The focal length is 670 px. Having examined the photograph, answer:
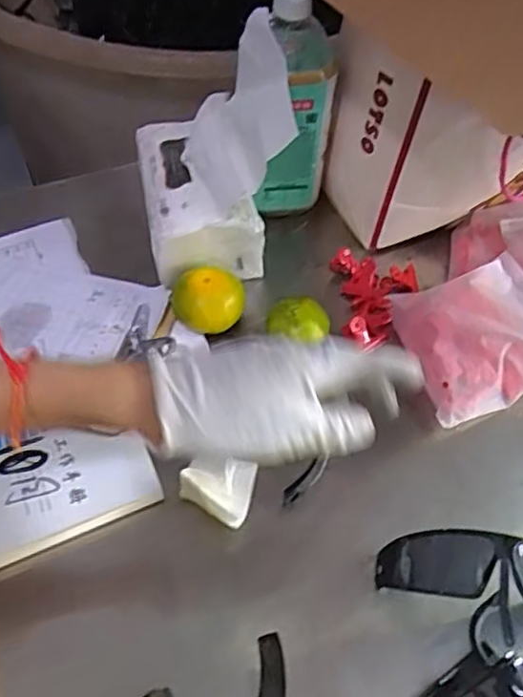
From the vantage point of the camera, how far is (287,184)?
64.8 cm

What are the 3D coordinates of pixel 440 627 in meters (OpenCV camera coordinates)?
(0.124, 0.193, 0.466)

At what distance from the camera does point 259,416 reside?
33.5 centimetres

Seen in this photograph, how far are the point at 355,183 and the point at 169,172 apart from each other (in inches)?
6.94

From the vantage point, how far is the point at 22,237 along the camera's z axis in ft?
2.119

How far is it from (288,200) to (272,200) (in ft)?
0.057

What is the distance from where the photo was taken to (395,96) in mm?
548

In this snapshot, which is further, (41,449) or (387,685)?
(41,449)

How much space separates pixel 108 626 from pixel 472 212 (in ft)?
1.739

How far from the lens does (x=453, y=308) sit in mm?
577

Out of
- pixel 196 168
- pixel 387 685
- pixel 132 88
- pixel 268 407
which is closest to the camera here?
pixel 268 407

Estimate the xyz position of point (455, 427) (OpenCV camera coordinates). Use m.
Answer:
(0.165, 0.067, 0.566)

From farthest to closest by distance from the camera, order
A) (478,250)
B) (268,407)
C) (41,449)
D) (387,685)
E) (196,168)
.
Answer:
1. (478,250)
2. (196,168)
3. (41,449)
4. (387,685)
5. (268,407)

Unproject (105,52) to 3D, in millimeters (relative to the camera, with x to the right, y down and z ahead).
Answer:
(-193, -367, 821)

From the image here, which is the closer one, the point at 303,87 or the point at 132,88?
the point at 303,87

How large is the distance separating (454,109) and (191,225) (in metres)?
0.239

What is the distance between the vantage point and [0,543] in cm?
48.0

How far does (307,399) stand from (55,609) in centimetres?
41.6

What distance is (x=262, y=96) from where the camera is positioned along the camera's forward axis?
0.514 meters

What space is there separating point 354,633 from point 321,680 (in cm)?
3.8

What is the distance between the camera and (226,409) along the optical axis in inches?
13.04

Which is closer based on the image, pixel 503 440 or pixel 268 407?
pixel 268 407

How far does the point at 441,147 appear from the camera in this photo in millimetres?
565
